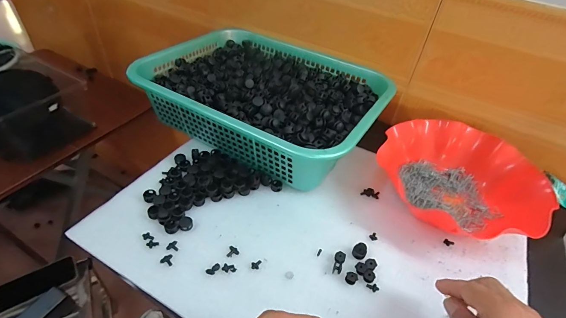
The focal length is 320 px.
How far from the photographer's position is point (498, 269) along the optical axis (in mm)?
408

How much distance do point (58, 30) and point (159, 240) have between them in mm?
1114

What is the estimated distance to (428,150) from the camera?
0.543 metres

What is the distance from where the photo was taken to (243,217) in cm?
44.0

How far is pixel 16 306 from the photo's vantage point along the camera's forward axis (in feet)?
2.422

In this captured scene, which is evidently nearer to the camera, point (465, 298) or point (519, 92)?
point (465, 298)

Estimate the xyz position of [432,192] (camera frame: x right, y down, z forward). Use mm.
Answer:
(228, 51, 490)

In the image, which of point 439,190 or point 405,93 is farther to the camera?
point 405,93

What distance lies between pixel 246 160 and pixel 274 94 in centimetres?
12.7

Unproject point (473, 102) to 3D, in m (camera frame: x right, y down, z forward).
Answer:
(0.339, -0.100, 0.572)

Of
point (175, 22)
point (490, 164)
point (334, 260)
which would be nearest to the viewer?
point (334, 260)

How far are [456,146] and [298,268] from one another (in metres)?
0.338

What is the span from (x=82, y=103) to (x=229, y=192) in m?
0.690

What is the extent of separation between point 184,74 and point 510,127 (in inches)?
22.89

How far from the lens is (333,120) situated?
481 mm

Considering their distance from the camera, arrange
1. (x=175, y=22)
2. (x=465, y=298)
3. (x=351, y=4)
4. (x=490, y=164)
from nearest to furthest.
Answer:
(x=465, y=298) → (x=490, y=164) → (x=351, y=4) → (x=175, y=22)

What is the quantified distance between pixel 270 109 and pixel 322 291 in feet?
0.863

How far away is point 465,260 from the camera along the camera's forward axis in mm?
416

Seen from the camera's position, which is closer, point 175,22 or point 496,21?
point 496,21

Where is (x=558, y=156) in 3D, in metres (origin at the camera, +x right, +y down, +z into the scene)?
(0.467, -0.004, 0.546)

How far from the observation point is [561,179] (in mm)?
555

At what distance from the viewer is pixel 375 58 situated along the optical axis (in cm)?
59.8

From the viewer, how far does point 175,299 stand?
353 millimetres
